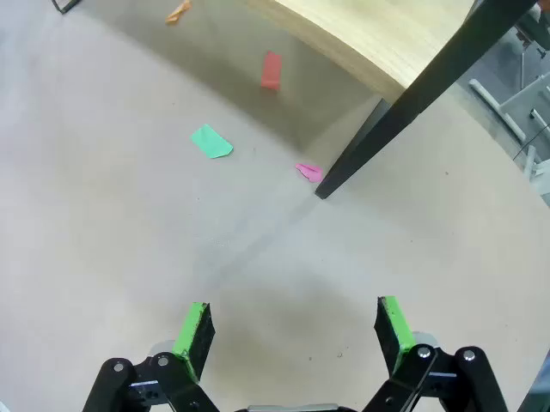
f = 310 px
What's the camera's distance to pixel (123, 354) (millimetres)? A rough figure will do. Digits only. 231
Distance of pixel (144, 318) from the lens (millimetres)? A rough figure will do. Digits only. 239
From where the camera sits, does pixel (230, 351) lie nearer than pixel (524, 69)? Yes
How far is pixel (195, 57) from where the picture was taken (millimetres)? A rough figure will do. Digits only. 282
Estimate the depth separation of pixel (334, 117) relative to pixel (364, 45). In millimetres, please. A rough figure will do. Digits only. 169
